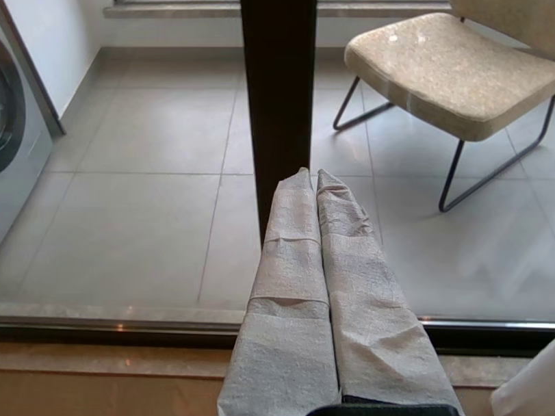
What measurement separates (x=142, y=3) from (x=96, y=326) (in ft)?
4.95

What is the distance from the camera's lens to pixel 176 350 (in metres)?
1.26

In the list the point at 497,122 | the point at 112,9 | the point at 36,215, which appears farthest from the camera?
the point at 112,9

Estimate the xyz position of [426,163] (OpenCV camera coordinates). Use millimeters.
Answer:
(569, -166, 1696)

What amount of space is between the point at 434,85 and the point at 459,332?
739 mm

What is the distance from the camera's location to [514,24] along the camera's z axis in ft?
5.01

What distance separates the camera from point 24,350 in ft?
4.15

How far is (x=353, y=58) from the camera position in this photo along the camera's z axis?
5.115 feet

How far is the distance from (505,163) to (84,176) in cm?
160.0

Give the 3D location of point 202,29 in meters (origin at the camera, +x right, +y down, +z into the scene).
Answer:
(-0.347, -0.831, 2.110)

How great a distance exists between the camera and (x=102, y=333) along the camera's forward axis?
125.2 centimetres

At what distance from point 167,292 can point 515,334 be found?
1.02 m

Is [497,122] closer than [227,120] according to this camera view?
Yes

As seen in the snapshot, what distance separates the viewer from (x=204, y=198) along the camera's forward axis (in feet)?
5.37

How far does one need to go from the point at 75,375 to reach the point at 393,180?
1.21m

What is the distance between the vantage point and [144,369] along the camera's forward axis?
122.1 centimetres

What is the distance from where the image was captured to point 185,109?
1.98 m

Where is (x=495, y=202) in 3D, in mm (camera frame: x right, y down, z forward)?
(767, -17, 1560)

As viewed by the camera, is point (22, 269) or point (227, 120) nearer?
point (22, 269)

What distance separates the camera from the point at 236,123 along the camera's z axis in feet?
6.23

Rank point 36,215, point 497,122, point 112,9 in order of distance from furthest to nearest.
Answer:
1. point 112,9
2. point 36,215
3. point 497,122

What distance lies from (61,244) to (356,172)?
1.08 m

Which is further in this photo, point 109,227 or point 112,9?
point 112,9
